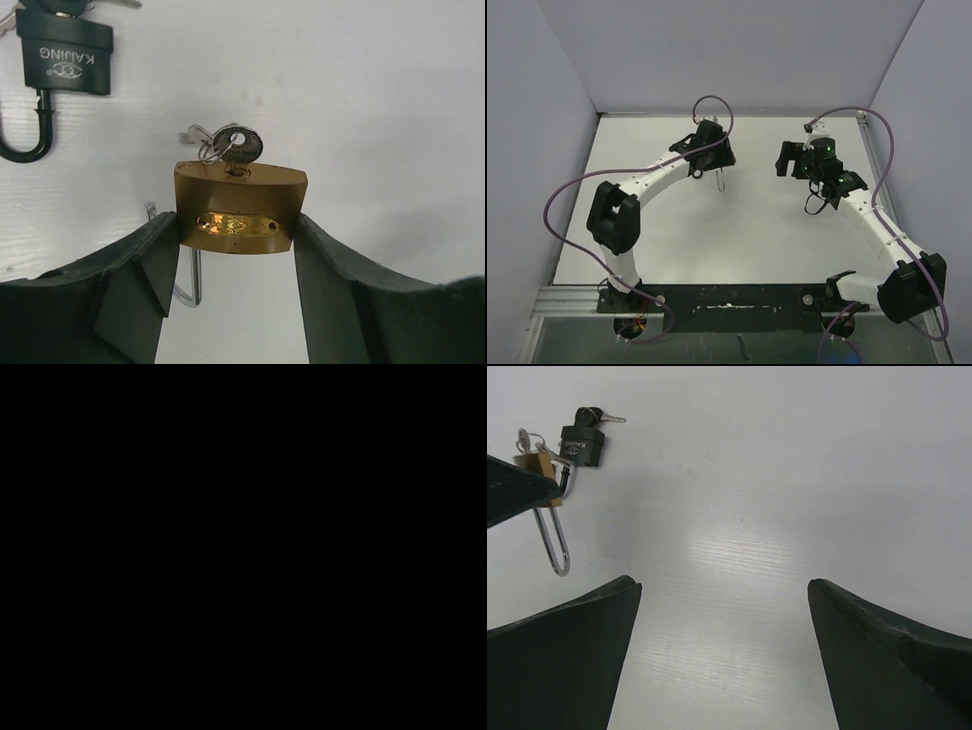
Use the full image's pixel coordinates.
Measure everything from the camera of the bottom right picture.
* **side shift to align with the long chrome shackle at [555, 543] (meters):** left: 0.238
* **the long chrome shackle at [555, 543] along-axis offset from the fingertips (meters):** 0.184
